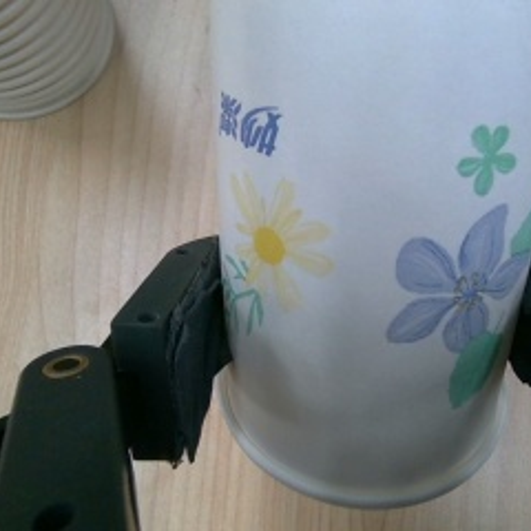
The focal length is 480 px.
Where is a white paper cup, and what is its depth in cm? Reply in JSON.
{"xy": [392, 102], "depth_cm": 5.9}
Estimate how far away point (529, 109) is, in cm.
6.4
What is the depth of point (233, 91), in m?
0.07
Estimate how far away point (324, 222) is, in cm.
6.8
